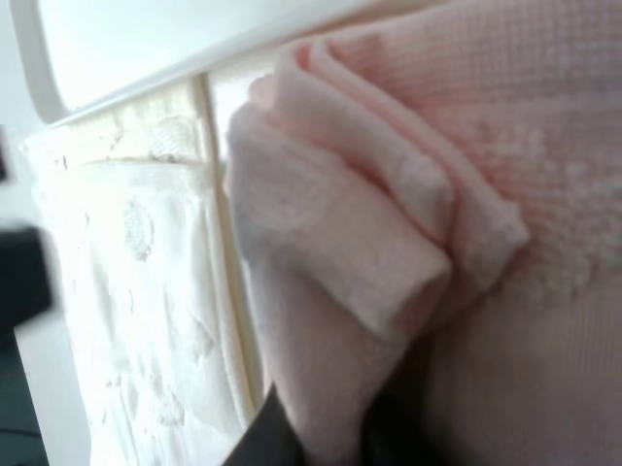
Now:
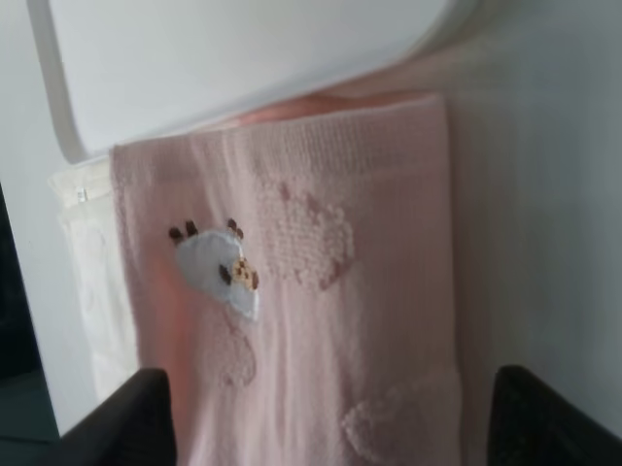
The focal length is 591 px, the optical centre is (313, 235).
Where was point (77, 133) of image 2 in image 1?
[57, 87]
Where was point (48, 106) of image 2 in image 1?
[21, 56]
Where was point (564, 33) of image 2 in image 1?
out of view
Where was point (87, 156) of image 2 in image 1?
[66, 113]
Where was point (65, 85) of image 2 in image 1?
[43, 28]
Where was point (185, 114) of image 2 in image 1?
[205, 50]
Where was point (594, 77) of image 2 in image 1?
out of view
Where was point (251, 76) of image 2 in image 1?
out of view
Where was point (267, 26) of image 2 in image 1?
out of view
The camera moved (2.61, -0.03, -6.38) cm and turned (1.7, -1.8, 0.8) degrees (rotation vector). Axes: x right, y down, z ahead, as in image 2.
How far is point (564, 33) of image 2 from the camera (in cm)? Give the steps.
In image 1: out of view, so can't triangulate
Depth ≈ 12.3 cm
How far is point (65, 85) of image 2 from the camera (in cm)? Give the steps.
In image 1: (43, 28)
Lens distortion: small
Corrected for the turn = (43, 28) rotated by (-1.7, 1.8, -0.8) degrees = (65, 54)
Disparity in y = 54 - 85 = -31 px
Pixels from centre = 54 - 235 = -181 px
Depth = (focal length · move down - pixels from centre · move ahead) / disparity = (591 · (-0.03) - (-181) · (-6.38)) / (-31) = (-17.73 - 1154.78) / (-31) = -1172.51 / (-31) = 37.8 cm
